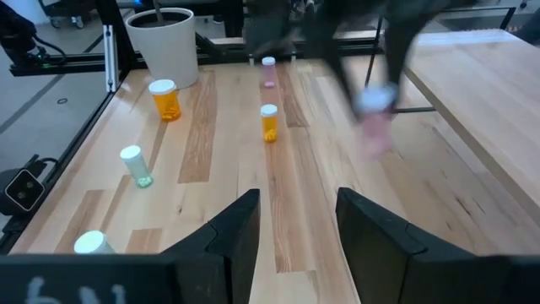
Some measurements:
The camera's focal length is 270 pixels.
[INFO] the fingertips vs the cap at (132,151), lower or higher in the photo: lower
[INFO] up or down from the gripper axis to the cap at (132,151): down
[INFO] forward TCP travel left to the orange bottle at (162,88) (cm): 39.8
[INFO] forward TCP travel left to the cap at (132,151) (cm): 24.5
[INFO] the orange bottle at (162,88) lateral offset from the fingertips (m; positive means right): -0.209
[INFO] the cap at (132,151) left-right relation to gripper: left
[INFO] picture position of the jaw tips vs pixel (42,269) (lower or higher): higher
